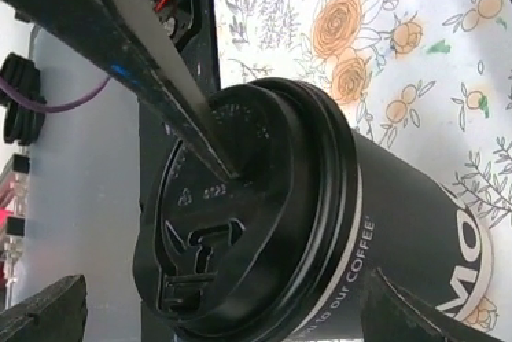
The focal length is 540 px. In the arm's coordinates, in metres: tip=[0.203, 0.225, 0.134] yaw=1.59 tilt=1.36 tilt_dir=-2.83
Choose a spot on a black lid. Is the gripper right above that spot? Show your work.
Black lid: pixel (223, 247)
Spot straight below the gripper: (223, 288)
Offset right in the picture ≈ -0.006 m
Offset up in the picture ≈ 0.014 m
Picture right, in the arm's axes = (cos(yaw), sin(yaw)) = (cos(1.59), sin(1.59)) = (-0.019, 1.000)
Picture up, in the arm's axes = (-sin(yaw), cos(yaw)) = (-1.000, -0.019)
Move = offset right * picture right + offset up * picture up = -0.006 * (-0.019, 1.000) + 0.014 * (-1.000, -0.019) = (-0.014, -0.006) m
New position = tip + move = (0.203, 0.225) + (-0.014, -0.006) = (0.189, 0.219) m
Length of the move = sqrt((-0.014)^2 + (-0.006)^2) = 0.015 m
Lined up (within 0.02 m)? 0.015 < 0.02, so yes
